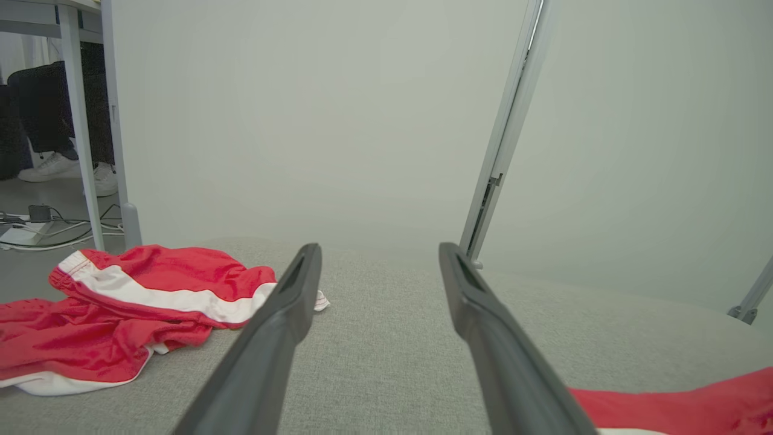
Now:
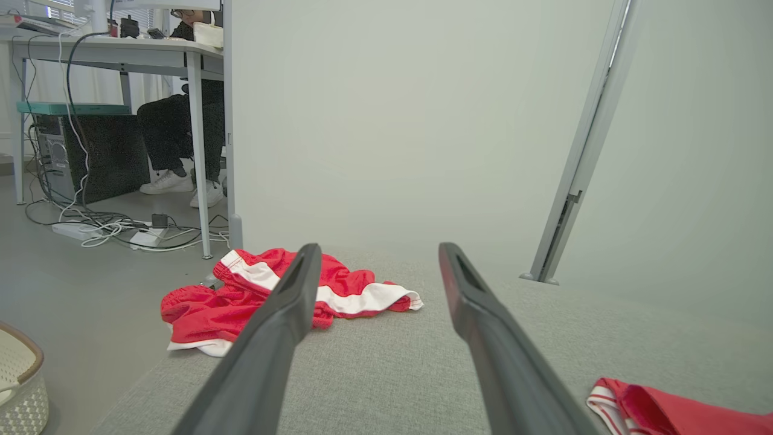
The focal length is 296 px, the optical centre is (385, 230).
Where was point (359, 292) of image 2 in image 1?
[250, 295]
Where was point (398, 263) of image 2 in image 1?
hidden
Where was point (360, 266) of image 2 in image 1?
[262, 261]
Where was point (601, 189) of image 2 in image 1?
[521, 172]
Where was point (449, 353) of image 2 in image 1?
[352, 360]
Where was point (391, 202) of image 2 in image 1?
[313, 187]
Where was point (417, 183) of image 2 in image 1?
[341, 166]
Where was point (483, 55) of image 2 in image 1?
[405, 28]
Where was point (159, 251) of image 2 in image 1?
[39, 250]
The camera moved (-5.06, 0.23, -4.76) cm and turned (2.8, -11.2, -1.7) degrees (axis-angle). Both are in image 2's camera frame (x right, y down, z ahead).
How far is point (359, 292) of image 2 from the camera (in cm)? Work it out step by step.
Same point in image 1: (250, 295)
Lens distortion: small
With the camera's turn undone = (250, 295) rotated by (-2.8, 11.2, 1.7) degrees = (312, 303)
Disparity in x = 312 - 359 = -47 px
Pixels from centre = 312 - 385 = -73 px
Depth = (focal length × move right - pixels from centre × move ahead) / disparity = (296 × (-5.06) - (-73) × (-4.76)) / (-47) = (-1497.76 - 347.48) / (-47) = -1845.24 / (-47) = 39.3 cm
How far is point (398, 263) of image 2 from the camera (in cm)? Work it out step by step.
Same point in image 1: hidden, so can't triangulate
Depth ≈ 53.8 cm
